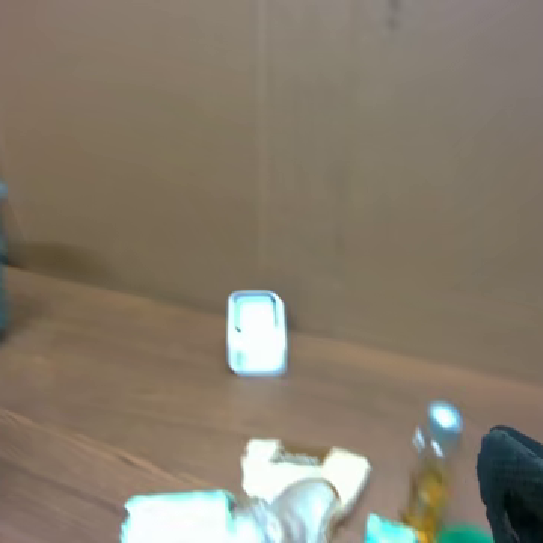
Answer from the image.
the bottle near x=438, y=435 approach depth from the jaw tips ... 11.8 inches
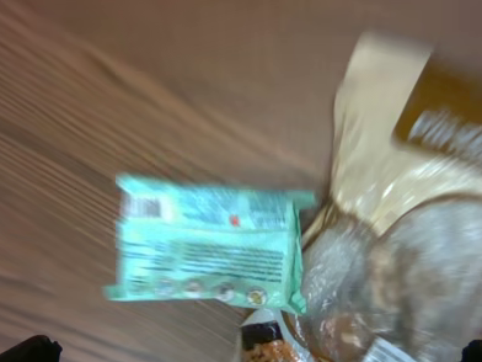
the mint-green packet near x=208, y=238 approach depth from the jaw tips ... 5.4 inches
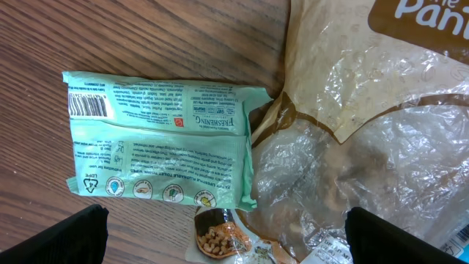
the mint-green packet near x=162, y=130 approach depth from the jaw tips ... 1.9 inches
